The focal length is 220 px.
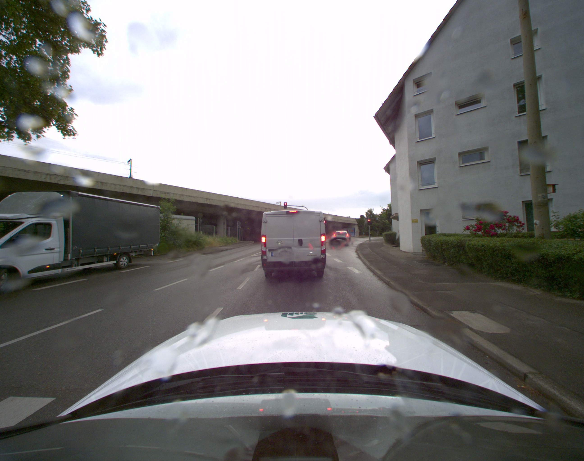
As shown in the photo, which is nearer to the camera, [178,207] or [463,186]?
[463,186]

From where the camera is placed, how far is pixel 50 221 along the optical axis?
7.53 meters

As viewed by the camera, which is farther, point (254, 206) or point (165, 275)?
point (254, 206)

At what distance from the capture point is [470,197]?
35.6ft

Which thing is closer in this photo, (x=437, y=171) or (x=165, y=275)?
(x=165, y=275)

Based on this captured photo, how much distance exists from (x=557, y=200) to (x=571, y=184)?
730mm

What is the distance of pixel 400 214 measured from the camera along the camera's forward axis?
14.7m

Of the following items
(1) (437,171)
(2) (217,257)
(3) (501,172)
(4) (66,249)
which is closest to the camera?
(4) (66,249)

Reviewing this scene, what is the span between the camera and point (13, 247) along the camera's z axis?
6442 millimetres

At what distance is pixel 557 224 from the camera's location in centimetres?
555

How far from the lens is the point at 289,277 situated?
667cm

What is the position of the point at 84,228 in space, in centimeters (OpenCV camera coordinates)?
(-815, -4, 841)

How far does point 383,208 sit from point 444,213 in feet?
73.3

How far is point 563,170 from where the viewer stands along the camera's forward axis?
909 centimetres

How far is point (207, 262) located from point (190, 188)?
22187 millimetres

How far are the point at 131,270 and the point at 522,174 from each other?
17936 mm

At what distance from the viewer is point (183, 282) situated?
23.1ft

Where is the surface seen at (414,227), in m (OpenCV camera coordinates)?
(6.64, -0.09, 12.29)

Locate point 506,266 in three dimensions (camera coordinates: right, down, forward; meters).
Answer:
(5.32, 0.93, 5.52)

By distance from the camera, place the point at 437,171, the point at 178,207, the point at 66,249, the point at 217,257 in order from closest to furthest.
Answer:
the point at 66,249
the point at 437,171
the point at 217,257
the point at 178,207

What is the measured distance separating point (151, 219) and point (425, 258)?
1420 centimetres

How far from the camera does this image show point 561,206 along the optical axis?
9102mm

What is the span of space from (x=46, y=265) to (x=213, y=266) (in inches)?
211
